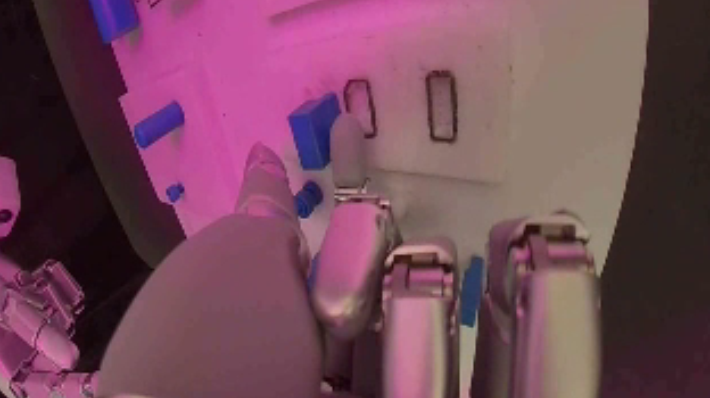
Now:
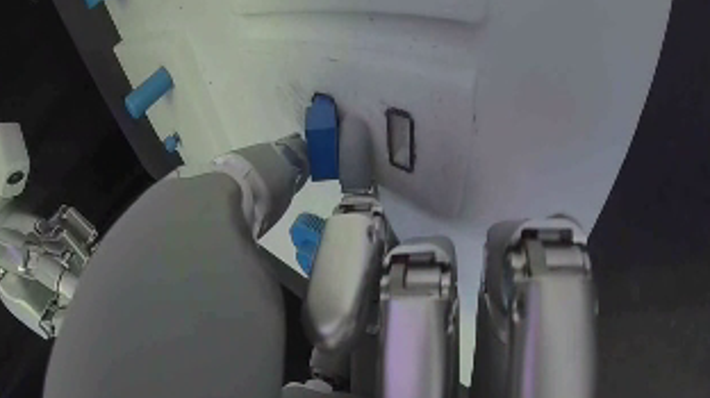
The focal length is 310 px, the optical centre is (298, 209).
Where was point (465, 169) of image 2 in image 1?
[506, 122]
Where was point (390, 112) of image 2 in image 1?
[430, 77]
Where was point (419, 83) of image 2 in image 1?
[457, 36]
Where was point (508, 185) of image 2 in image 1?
[548, 130]
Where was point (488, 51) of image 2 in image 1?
out of view
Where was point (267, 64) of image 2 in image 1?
[295, 68]
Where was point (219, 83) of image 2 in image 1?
[236, 110]
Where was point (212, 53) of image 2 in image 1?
[231, 76]
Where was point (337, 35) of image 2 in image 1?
[372, 16]
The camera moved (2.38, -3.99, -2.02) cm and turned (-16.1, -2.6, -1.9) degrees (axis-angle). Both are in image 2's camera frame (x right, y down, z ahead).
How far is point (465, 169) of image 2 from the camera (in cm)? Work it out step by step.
In image 1: (506, 122)
Lens distortion: too large to triangulate
Depth ≈ 11.0 cm
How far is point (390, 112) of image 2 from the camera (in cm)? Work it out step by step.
In image 1: (430, 77)
Lens distortion: too large to triangulate
Depth ≈ 11.6 cm
